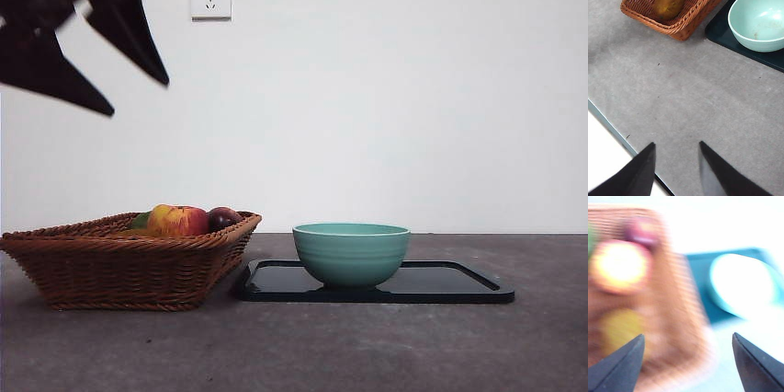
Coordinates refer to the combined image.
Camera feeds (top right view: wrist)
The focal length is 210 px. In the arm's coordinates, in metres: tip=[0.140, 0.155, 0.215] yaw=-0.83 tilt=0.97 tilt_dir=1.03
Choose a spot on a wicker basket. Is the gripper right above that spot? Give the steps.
Wicker basket: pixel (687, 24)
Going straight down, the gripper lands at: (731, 190)
Error right in the picture ≈ -0.033 m
Error up in the picture ≈ 0.266 m
Picture right, in the arm's axes = (cos(yaw), sin(yaw)) = (cos(-0.83), sin(-0.83)) = (0.675, -0.738)
Picture up, in the arm's axes = (-sin(yaw), cos(yaw)) = (0.738, 0.675)
Move = error right * picture right + error up * picture up = -0.033 * (0.675, -0.738) + 0.266 * (0.738, 0.675) = (0.174, 0.204) m
Target = tip + move = (0.140, 0.155) + (0.174, 0.204) = (0.314, 0.359) m
Length of the move = sqrt(0.174^2 + 0.204^2) = 0.268 m
Lined up (within 0.02 m)? 0.268 >= 0.02, so no
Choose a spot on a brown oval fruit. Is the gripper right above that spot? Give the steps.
Brown oval fruit: pixel (669, 3)
Going straight down, the gripper lands at: (731, 190)
Error right in the picture ≈ -0.070 m
Error up in the picture ≈ 0.343 m
Picture right, in the arm's axes = (cos(yaw), sin(yaw)) = (cos(-0.83), sin(-0.83)) = (0.675, -0.738)
Picture up, in the arm's axes = (-sin(yaw), cos(yaw)) = (0.738, 0.675)
Move = error right * picture right + error up * picture up = -0.070 * (0.675, -0.738) + 0.343 * (0.738, 0.675) = (0.206, 0.283) m
Target = tip + move = (0.140, 0.155) + (0.206, 0.283) = (0.346, 0.438) m
Length of the move = sqrt(0.206^2 + 0.283^2) = 0.350 m
Lined up (within 0.02 m)? 0.350 >= 0.02, so no
